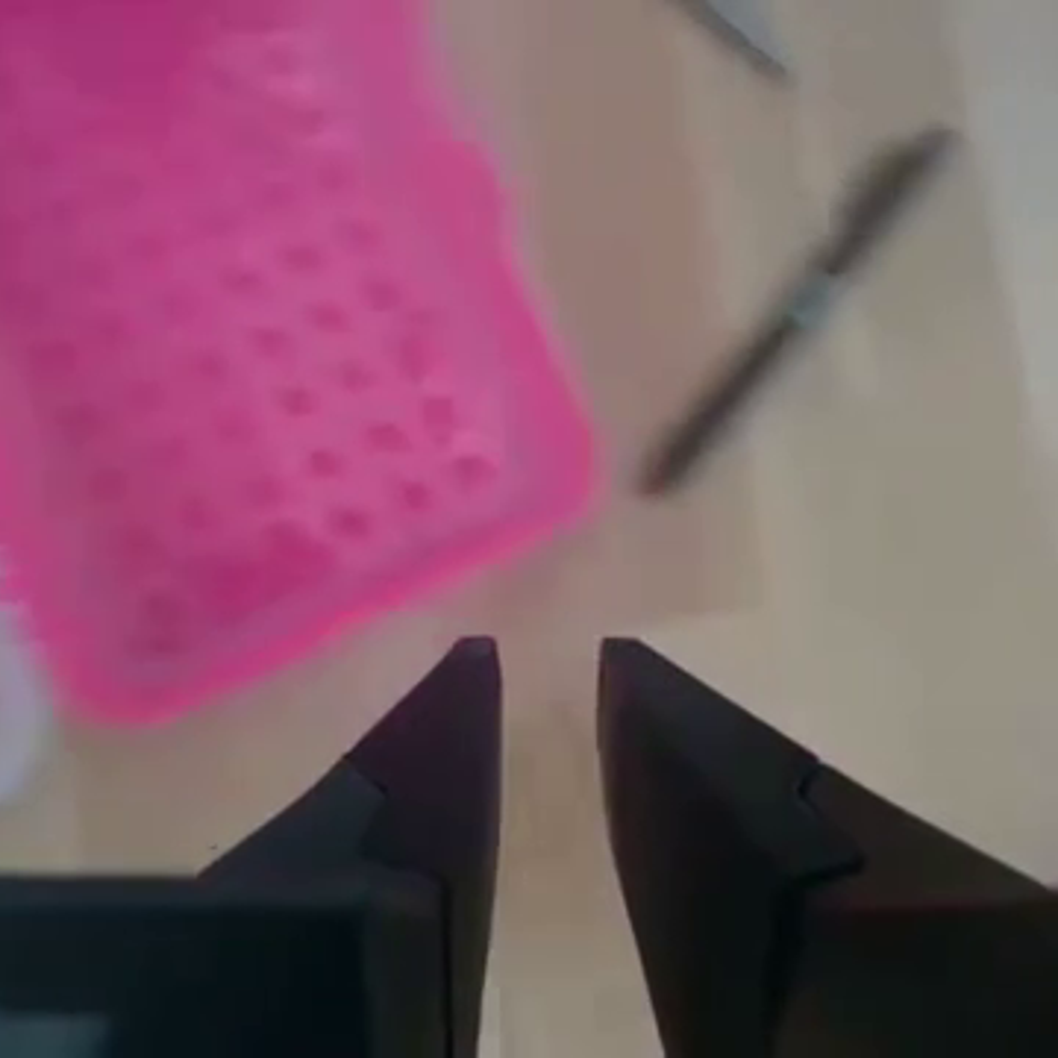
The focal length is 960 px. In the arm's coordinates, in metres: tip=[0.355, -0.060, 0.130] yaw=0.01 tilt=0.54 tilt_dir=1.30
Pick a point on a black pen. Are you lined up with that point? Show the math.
Black pen: at (894, 180)
Spot straight below the gripper: (406, 679)
Offset right in the image ≈ 0.144 m
Offset up in the image ≈ 0.147 m
Image right, in the arm's axes = (cos(yaw), sin(yaw)) = (cos(0.01), sin(0.01)) = (1.000, 0.010)
Image up, in the arm's axes = (-sin(yaw), cos(yaw)) = (-0.010, 1.000)
Move = offset right · image right + offset up · image up = 0.144 · (1.000, 0.010) + 0.147 · (-0.010, 1.000) = (0.143, 0.148) m
New position = tip + move = (0.355, -0.060) + (0.143, 0.148) = (0.498, 0.088) m
Length of the move = √(0.143² + 0.148²) = 0.206 m
Lined up (within 0.02 m)? 0.206 ≥ 0.02, so no
